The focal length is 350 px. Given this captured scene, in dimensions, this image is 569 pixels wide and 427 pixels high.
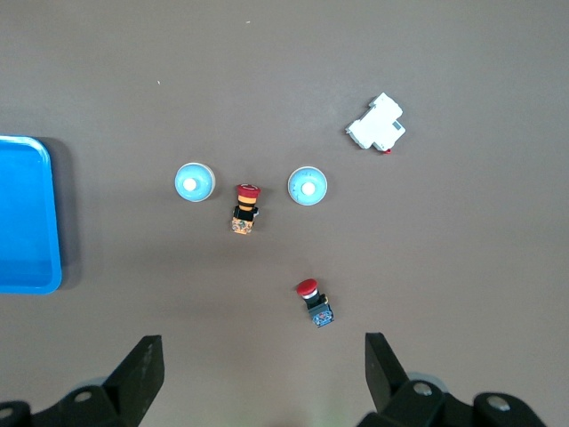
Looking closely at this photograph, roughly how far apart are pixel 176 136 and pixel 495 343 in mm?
677

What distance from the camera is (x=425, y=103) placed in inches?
21.44

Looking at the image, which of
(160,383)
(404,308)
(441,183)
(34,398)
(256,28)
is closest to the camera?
(160,383)

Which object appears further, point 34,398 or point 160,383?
point 34,398

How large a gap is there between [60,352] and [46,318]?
0.070 m

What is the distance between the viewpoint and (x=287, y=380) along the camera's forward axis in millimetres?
647

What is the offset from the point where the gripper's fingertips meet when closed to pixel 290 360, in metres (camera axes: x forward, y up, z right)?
(0.475, -0.212, 0.018)

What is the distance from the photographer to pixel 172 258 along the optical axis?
599mm

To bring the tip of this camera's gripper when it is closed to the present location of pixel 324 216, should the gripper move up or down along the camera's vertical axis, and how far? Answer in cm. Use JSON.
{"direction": "up", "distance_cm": 5.7}

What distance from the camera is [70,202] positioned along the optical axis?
579 mm

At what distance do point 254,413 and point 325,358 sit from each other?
181 millimetres

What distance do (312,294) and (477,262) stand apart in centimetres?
29.6

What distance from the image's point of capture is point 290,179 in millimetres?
553

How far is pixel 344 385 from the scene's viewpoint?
65.0cm

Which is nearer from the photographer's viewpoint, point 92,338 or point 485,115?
point 485,115

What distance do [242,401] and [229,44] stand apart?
24.98 inches

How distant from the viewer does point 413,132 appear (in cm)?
55.4

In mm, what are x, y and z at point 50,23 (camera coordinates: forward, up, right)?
(523, 293, -362)

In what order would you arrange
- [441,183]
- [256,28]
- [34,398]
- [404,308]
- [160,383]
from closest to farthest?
[160,383], [256,28], [441,183], [404,308], [34,398]

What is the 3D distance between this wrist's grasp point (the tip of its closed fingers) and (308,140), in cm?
43.6

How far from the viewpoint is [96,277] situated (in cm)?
60.7

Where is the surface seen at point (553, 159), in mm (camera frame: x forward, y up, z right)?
(560, 91, 439)

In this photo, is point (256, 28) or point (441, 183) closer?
point (256, 28)

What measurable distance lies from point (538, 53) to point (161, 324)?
0.770 meters

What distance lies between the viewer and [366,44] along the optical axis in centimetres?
52.7

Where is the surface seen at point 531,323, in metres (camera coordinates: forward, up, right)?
(0.620, -0.197, 0.446)

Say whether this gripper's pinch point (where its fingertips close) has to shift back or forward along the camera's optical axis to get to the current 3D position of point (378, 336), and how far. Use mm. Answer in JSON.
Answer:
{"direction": "back", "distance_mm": 22}
